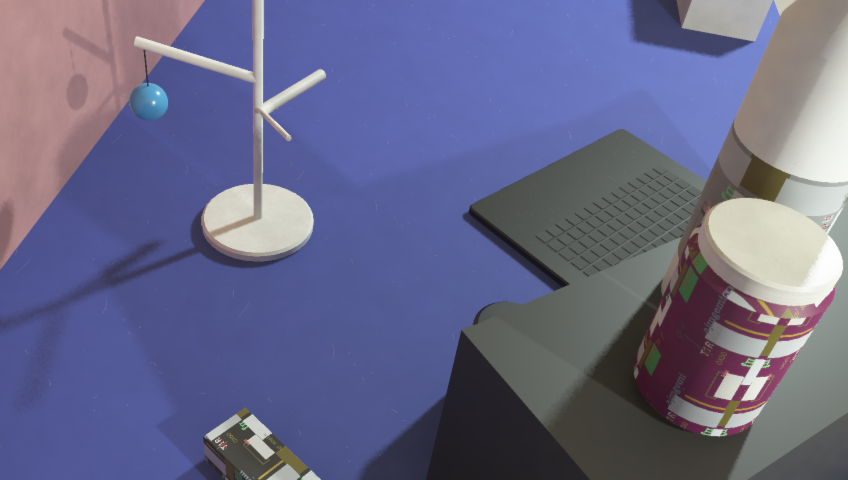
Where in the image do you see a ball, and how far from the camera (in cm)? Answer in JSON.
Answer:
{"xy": [148, 101], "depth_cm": 89.1}

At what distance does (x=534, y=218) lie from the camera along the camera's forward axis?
107.2 centimetres

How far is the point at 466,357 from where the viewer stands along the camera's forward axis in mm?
617

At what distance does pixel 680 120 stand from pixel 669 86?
9.9 centimetres

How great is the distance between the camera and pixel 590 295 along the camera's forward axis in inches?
25.83

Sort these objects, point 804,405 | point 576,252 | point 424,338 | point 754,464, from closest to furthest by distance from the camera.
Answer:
point 754,464
point 804,405
point 424,338
point 576,252

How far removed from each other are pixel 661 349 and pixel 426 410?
13.54 inches

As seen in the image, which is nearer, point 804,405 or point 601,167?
point 804,405

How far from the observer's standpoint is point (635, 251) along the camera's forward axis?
1049 millimetres

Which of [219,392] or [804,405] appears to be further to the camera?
[219,392]

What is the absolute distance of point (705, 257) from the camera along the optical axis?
505 millimetres

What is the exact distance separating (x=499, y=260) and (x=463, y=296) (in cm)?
8.0

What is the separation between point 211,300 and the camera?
91.6 cm

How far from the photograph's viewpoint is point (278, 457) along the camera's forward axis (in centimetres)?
74.2

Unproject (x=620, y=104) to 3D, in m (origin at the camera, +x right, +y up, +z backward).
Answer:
(0.306, 0.211, -1.326)

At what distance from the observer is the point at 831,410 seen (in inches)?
23.65

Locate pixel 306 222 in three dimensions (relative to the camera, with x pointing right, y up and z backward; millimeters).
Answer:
(-139, 21, -1008)

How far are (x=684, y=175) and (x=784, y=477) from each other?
629 millimetres
